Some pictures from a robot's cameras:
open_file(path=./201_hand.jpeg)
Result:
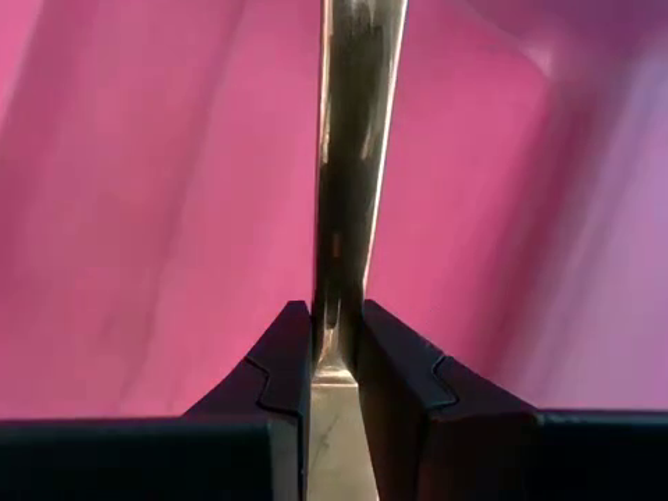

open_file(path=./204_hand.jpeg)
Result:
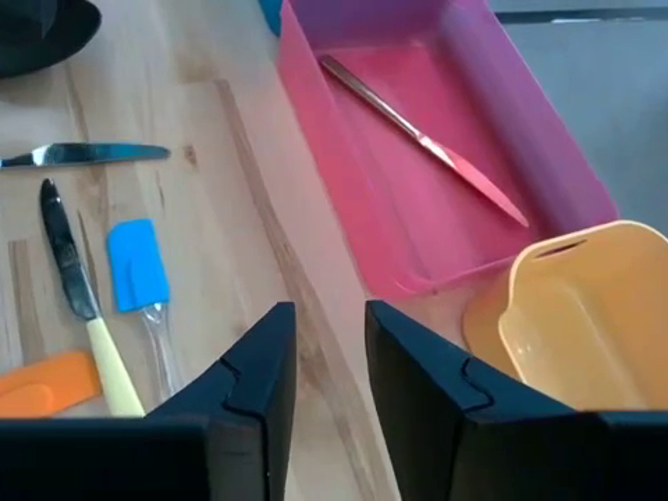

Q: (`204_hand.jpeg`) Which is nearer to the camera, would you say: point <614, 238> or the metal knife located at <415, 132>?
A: point <614, 238>
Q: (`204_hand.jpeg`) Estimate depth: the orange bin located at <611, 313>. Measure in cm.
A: 36.6 cm
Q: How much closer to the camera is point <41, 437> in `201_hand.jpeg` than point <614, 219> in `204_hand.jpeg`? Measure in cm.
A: 31.4 cm
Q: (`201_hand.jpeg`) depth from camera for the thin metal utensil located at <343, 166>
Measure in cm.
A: 7.9 cm
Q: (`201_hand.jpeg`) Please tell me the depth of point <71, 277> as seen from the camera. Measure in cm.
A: 11.5 cm
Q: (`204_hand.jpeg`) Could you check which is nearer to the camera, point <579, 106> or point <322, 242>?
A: point <322, 242>
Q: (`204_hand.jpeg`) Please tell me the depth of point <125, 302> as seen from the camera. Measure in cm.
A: 27.0 cm
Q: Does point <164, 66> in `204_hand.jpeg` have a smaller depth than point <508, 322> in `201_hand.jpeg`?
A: no
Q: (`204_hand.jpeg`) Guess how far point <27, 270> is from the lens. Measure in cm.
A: 26.3 cm
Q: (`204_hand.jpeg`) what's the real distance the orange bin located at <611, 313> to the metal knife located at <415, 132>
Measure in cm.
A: 21.0 cm
